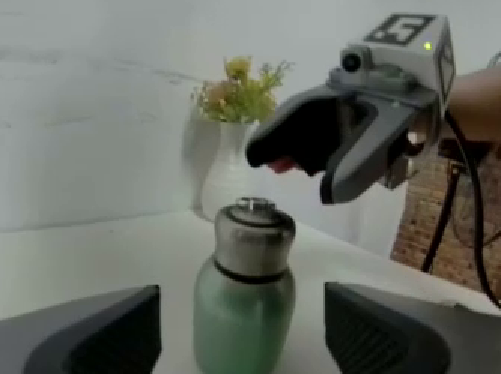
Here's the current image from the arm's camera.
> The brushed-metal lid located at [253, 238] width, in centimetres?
About 4.6 centimetres.
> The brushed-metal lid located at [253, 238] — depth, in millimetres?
I'd estimate 119 millimetres.
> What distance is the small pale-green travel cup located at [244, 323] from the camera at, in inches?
Looks like 4.7 inches.
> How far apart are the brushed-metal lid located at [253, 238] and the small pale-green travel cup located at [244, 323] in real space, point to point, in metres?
Best guess: 0.053 metres.
